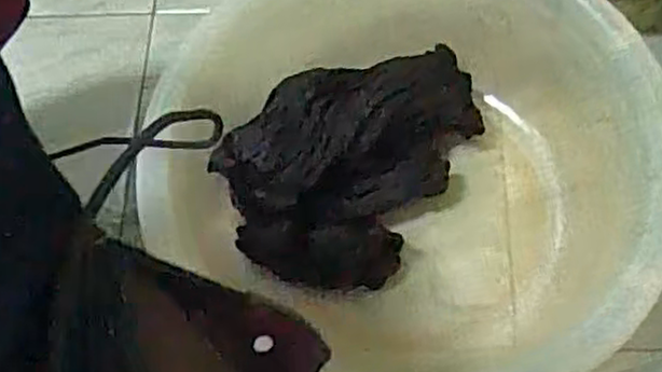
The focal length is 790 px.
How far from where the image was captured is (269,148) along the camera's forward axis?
538mm

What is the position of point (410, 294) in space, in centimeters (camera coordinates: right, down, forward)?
(5.8, 8.0, 57.9)

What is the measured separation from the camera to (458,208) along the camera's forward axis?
60.7cm

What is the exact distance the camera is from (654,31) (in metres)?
0.649

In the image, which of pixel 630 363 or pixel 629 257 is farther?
pixel 630 363

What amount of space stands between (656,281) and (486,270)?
0.157 metres

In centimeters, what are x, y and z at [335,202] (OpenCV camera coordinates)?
(0.4, 1.2, 56.7)

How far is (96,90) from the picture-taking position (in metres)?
0.698

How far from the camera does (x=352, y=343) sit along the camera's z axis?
0.565m

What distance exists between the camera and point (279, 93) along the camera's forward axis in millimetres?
592

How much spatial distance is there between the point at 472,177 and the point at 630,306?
0.203m

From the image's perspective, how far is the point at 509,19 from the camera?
0.635m

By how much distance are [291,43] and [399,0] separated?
98 millimetres

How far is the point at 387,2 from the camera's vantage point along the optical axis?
62.8 cm

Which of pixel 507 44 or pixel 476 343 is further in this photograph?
pixel 507 44

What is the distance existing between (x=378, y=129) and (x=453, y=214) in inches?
3.69

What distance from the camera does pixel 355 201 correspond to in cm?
57.3

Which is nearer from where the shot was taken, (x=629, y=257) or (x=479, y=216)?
(x=629, y=257)

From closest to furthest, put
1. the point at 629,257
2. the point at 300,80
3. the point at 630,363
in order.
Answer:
the point at 629,257, the point at 630,363, the point at 300,80

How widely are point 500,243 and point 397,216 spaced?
80mm

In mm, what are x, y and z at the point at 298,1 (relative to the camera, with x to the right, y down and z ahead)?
(-25, -143, 609)

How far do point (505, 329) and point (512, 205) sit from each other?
99 mm

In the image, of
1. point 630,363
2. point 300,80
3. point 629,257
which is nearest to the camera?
point 629,257
